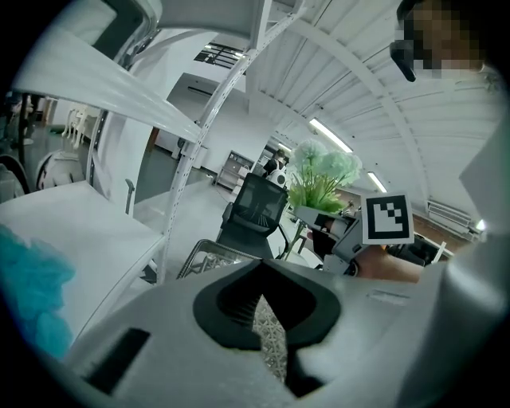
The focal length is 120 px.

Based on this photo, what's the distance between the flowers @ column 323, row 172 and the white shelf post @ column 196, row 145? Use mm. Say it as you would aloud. Three hundred eighty-one millimetres
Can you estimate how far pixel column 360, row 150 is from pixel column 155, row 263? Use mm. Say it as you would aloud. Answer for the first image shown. Four thousand one hundred sixty-five millimetres
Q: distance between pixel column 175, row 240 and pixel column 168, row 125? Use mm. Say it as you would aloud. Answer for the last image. One thousand two hundred sixty millimetres
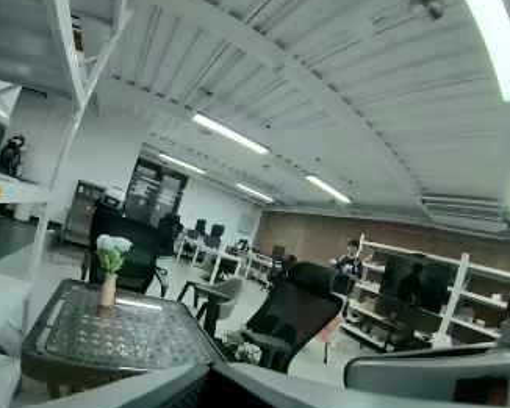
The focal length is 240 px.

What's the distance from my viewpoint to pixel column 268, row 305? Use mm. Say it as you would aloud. One thousand four hundred twenty-five millimetres
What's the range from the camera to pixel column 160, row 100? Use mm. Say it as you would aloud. Three thousand five hundred fifteen millimetres
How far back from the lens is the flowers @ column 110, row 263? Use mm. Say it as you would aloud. Seven hundred seventy-four millimetres
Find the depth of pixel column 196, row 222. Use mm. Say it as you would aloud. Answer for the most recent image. Five thousand twenty-one millimetres
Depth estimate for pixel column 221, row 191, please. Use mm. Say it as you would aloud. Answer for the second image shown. Five thousand three hundred seventy-four millimetres
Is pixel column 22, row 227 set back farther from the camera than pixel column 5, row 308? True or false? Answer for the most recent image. True
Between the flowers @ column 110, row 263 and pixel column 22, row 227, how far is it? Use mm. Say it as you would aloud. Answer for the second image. Three thousand four hundred eighty-one millimetres
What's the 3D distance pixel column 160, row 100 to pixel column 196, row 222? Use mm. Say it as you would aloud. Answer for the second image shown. Two thousand five hundred eighty-five millimetres
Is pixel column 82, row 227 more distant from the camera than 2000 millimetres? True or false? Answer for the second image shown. True
